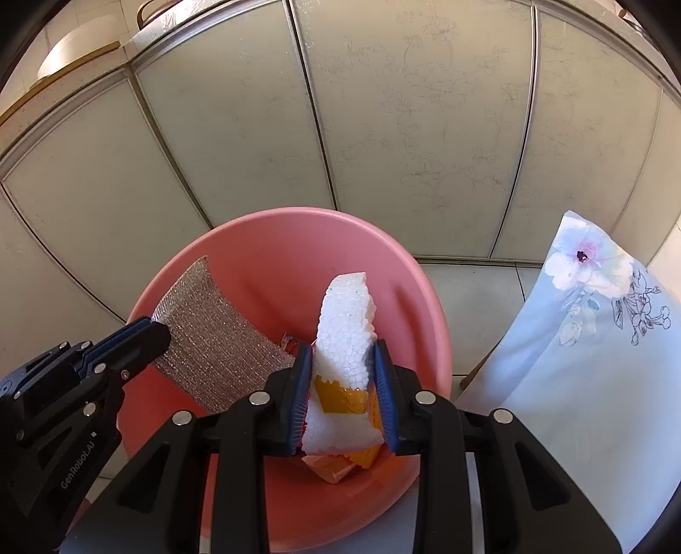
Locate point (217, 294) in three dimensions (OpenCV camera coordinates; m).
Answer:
(-0.087, 0.010, 0.170)

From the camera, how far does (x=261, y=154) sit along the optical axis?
1.594ft

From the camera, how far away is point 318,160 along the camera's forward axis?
487 mm

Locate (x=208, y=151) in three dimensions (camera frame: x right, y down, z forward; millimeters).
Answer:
(-298, -291, 483)

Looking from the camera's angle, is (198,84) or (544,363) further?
(198,84)

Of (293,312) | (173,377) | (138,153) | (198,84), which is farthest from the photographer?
(138,153)

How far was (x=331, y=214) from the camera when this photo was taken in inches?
7.10

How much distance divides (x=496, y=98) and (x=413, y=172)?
230 millimetres

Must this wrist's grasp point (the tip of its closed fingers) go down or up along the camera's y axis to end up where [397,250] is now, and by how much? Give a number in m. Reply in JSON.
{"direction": "up", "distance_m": 0.054}

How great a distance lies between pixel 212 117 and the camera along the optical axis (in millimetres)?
412

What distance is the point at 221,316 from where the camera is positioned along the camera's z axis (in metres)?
0.168

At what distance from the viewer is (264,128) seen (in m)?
0.436

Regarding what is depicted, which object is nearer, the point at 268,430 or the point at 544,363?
the point at 268,430

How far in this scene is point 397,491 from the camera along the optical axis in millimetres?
79

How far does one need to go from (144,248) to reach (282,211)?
47.7 cm

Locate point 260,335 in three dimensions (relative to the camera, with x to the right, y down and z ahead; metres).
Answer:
(-0.062, 0.042, 0.194)

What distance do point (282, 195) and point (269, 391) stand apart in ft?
1.823

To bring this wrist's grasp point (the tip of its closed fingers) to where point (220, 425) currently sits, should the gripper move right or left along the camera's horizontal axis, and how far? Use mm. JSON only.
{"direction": "left", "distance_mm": 40}

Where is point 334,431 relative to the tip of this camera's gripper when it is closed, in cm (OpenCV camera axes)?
(-0.4, 3.2, -2.3)

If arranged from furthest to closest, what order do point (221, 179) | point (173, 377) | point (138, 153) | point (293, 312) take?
point (221, 179) → point (138, 153) → point (293, 312) → point (173, 377)

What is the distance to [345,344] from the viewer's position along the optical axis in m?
0.116

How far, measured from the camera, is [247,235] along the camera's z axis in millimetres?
205

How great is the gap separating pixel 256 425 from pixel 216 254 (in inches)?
6.80

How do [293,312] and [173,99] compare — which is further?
[173,99]

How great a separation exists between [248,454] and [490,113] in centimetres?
52.6

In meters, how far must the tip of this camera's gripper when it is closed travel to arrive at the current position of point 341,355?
0.015

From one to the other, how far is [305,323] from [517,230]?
1.853 feet
